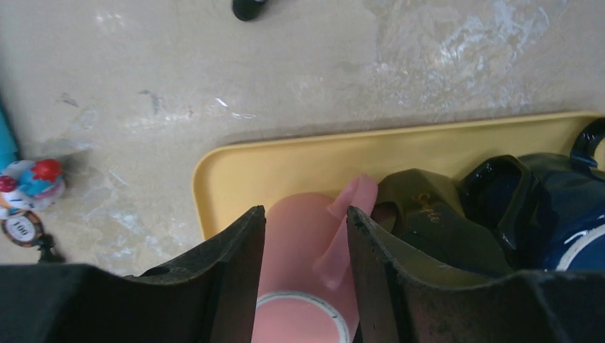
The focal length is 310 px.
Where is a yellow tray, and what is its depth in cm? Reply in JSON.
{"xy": [248, 174], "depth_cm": 24.3}
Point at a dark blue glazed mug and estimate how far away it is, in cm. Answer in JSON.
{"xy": [551, 237], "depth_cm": 15.6}
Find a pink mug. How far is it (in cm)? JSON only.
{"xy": [307, 314], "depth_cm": 15.1}
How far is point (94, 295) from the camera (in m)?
0.037
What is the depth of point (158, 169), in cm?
25.2
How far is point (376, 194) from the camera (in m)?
0.207
